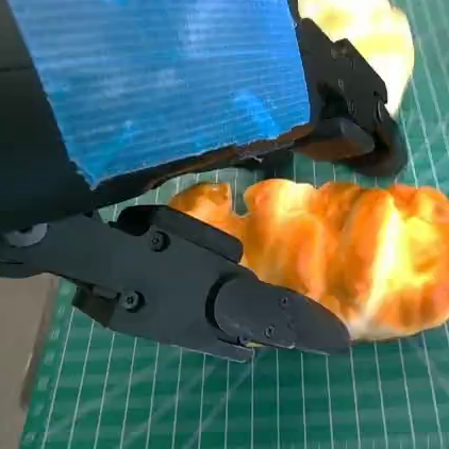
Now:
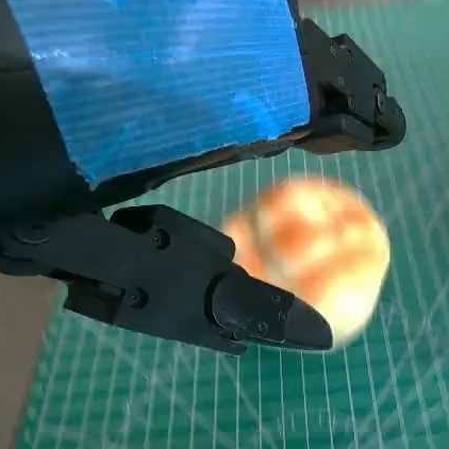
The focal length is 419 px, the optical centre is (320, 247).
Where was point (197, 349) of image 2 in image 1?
hidden
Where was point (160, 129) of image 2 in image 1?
on the gripper
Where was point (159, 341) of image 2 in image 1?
hidden
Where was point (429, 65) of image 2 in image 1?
out of view
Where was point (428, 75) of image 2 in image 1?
out of view
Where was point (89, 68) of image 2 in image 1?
on the gripper
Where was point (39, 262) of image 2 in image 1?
on the gripper
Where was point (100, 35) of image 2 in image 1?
on the gripper
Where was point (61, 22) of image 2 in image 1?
on the gripper
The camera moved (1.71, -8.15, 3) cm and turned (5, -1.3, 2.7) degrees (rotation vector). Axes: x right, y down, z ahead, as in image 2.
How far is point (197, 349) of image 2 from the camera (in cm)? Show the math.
Match in image 1: hidden, so can't triangulate
Depth by eye ≈ 19.2 cm
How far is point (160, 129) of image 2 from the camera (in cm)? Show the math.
Match in image 1: it moves with the camera, so can't triangulate
Depth by eye ≈ 6.0 cm
